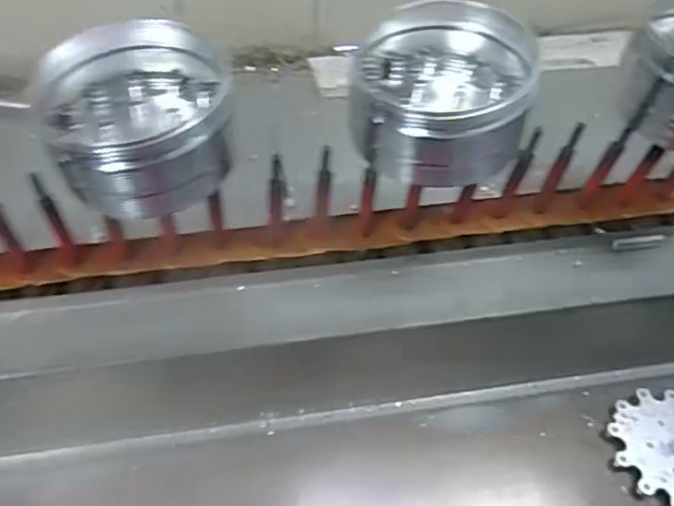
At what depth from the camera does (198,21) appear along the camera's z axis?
847 mm

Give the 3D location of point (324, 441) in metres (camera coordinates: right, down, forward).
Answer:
(-0.017, 0.232, 0.725)

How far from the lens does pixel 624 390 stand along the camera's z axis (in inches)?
32.20

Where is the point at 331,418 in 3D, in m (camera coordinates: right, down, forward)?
(-0.009, 0.208, 0.741)

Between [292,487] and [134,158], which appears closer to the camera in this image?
[134,158]

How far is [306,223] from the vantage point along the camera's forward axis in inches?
26.21

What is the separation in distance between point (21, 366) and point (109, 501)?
0.621ft

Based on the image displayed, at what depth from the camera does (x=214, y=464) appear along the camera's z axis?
713 millimetres

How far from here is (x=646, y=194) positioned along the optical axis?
749 millimetres

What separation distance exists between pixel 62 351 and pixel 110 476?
0.528 feet

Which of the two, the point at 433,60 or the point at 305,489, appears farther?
the point at 305,489

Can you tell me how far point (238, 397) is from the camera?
0.822 meters

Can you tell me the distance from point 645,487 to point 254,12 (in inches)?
32.31

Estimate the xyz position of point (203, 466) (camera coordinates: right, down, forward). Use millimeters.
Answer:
(-165, 261, 709)

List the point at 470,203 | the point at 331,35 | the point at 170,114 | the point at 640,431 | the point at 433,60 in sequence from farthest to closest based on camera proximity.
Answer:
the point at 331,35 > the point at 640,431 > the point at 470,203 > the point at 433,60 > the point at 170,114

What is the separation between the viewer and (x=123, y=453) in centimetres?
70.2

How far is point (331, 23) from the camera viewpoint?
905mm

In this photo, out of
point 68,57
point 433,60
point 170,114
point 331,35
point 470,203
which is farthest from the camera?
point 331,35

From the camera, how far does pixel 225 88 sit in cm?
49.2

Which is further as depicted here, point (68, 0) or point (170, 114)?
point (68, 0)

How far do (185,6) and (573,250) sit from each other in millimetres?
613

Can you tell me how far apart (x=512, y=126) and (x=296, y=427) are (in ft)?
1.420

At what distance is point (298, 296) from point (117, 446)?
29.1 cm
